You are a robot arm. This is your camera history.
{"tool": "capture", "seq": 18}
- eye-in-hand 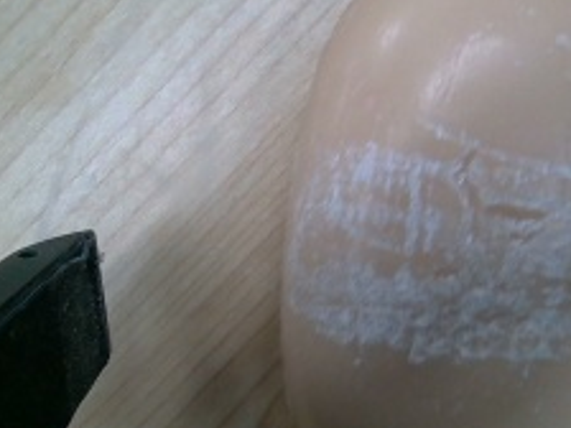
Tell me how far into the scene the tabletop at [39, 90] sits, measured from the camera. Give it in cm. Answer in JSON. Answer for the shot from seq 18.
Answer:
{"result_cm": 11}
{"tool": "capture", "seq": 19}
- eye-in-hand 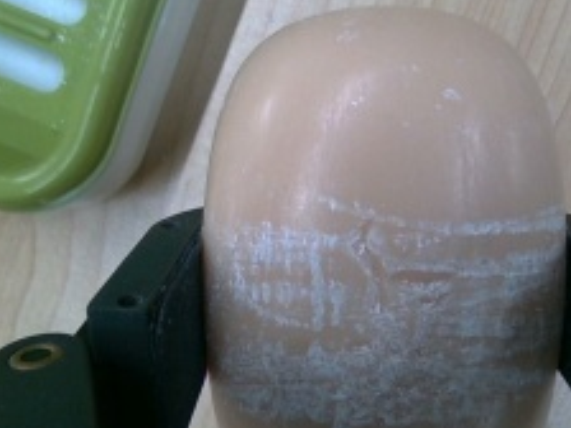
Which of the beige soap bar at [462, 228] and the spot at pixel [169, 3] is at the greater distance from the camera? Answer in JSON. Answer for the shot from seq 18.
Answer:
{"result": "spot at pixel [169, 3]"}
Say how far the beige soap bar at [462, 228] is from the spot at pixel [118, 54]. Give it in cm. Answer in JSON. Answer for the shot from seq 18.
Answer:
{"result_cm": 7}
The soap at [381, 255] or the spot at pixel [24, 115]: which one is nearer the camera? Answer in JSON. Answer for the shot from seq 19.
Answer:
{"result": "soap at [381, 255]"}
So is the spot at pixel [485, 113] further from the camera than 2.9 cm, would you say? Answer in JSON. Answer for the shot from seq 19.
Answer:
{"result": true}
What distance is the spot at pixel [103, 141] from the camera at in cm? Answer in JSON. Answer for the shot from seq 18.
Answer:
{"result_cm": 11}
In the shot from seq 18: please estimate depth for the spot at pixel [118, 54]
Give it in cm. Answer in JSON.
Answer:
{"result_cm": 11}
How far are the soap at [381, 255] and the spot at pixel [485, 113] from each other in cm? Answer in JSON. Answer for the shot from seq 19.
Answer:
{"result_cm": 2}
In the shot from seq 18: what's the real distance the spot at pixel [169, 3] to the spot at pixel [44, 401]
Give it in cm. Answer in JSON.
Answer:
{"result_cm": 7}
